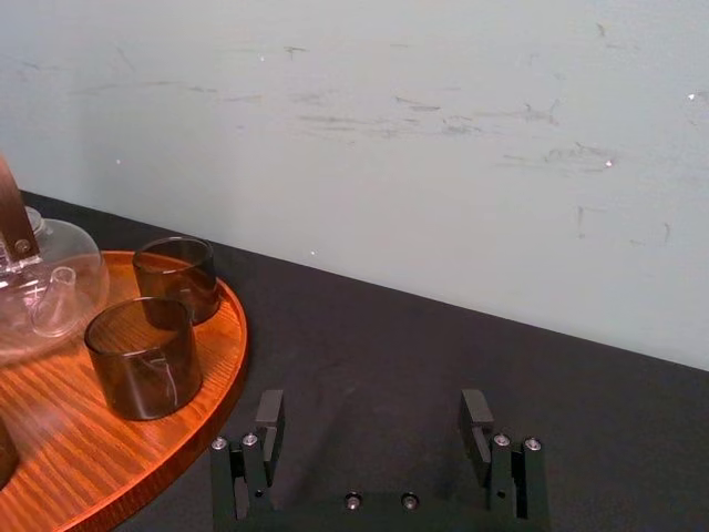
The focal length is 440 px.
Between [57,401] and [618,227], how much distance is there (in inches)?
17.46

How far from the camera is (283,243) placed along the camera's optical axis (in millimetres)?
511

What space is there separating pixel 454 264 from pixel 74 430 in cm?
33.4

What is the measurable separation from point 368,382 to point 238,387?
9.6 centimetres

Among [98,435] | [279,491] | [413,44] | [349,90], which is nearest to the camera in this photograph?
[279,491]

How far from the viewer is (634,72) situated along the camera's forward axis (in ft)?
0.997

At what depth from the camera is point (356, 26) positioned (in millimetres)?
369

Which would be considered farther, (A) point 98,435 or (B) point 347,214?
(B) point 347,214

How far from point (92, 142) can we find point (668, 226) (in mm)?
655

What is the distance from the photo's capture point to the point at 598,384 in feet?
1.116

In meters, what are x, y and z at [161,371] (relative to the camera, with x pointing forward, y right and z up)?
(0.278, -0.126, -0.064)

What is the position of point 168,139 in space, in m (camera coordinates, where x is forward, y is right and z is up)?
(0.515, -0.223, 0.159)

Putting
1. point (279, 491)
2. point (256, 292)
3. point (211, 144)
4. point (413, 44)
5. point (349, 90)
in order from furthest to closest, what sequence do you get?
point (211, 144)
point (256, 292)
point (349, 90)
point (413, 44)
point (279, 491)

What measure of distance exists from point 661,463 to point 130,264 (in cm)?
49.6

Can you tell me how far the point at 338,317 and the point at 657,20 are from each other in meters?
0.325

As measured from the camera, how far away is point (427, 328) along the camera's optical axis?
0.398 meters

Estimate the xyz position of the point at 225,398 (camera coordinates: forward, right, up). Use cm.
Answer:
(29.5, -8.9, -8.5)

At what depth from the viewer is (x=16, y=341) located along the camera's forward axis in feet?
1.040

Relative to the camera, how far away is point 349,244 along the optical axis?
47.0 centimetres

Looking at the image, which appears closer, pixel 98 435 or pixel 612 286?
pixel 98 435

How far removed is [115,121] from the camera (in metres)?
0.540

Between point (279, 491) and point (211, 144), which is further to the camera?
point (211, 144)

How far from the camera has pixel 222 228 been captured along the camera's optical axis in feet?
1.779
